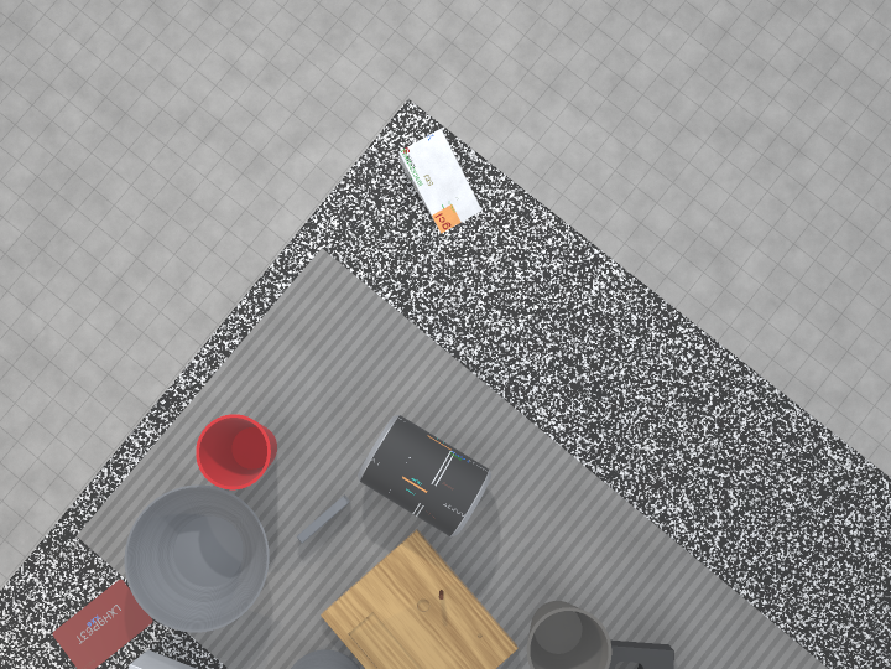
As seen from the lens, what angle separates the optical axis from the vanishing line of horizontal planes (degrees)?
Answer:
85
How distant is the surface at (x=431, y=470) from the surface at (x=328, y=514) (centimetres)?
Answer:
12.4
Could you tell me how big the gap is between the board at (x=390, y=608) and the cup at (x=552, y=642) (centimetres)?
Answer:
1.5
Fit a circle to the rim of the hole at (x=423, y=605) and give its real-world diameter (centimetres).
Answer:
1.2
